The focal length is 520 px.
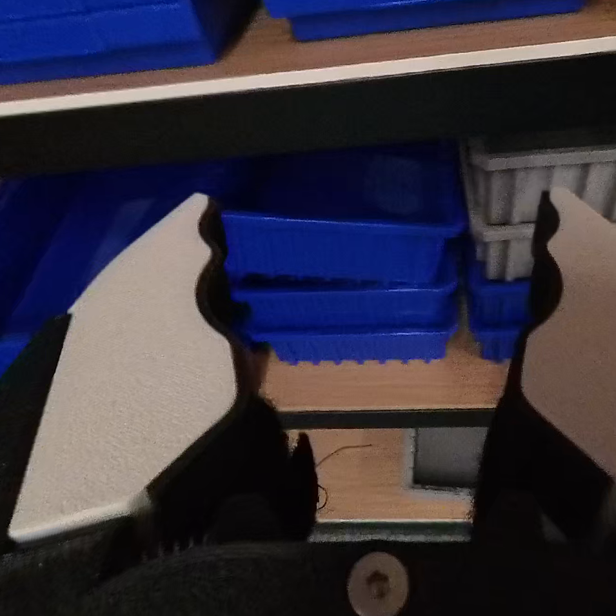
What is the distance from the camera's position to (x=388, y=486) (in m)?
1.22

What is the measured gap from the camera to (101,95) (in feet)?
1.15

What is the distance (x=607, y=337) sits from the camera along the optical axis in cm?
7.8

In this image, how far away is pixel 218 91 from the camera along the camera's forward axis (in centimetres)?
33.4

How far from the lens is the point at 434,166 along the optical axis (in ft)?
1.80

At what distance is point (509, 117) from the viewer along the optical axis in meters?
0.31

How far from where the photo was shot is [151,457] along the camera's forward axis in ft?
0.25

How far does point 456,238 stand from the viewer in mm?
598

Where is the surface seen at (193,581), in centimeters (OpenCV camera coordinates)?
(-1.0, 2.5, 5.8)

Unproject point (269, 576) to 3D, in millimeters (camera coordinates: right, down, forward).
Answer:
(-3, 25, 57)

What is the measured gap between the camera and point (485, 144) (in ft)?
1.38
